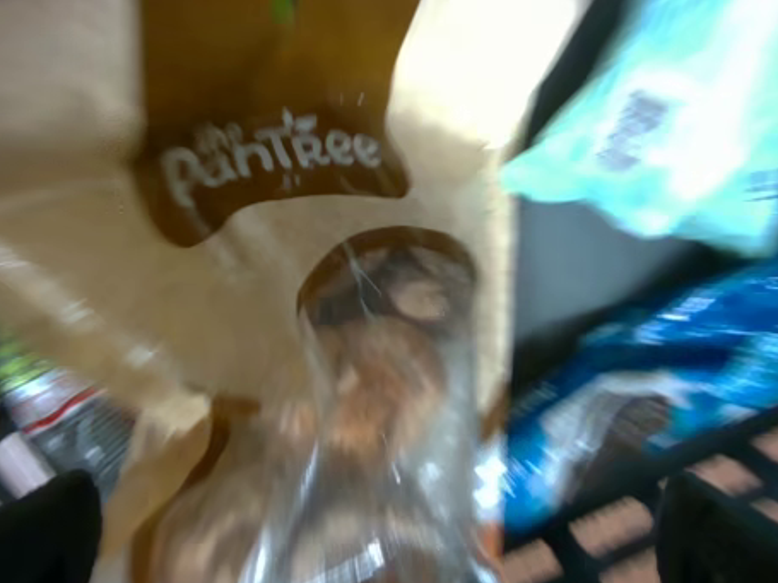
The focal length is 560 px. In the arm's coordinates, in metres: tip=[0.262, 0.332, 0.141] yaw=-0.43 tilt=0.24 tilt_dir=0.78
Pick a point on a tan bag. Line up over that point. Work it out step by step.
Tan bag: pixel (134, 149)
Spot straight below the gripper: (345, 346)
Error right in the picture ≈ -0.062 m
Error up in the picture ≈ 0.062 m
Picture right, in the arm's axes = (cos(yaw), sin(yaw)) = (cos(-0.43), sin(-0.43)) = (0.909, -0.417)
Picture up, in the arm's axes = (-sin(yaw), cos(yaw)) = (0.417, 0.909)
Move = error right × picture right + error up × picture up = -0.062 × (0.909, -0.417) + 0.062 × (0.417, 0.909) = (-0.031, 0.082) m
Goal = tip + move = (0.262, 0.332) + (-0.031, 0.082) = (0.231, 0.414) m
Distance to move = √((-0.031)² + 0.082²) = 0.088 m
Lined up already (within 0.02 m)? 0.088 ≥ 0.02, so no
